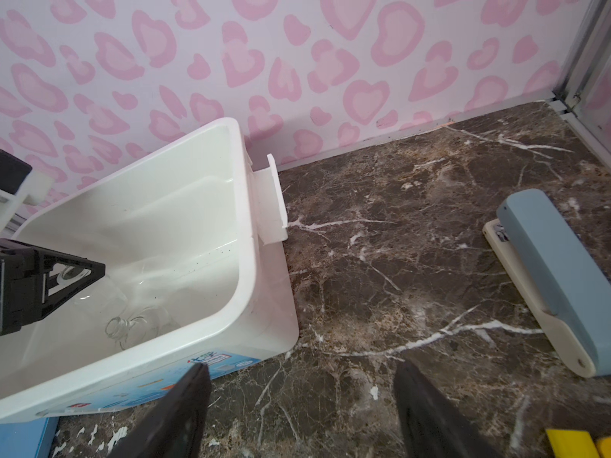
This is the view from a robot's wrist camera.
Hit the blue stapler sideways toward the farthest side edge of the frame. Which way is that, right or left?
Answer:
Left
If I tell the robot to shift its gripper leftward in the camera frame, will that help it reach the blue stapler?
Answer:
No
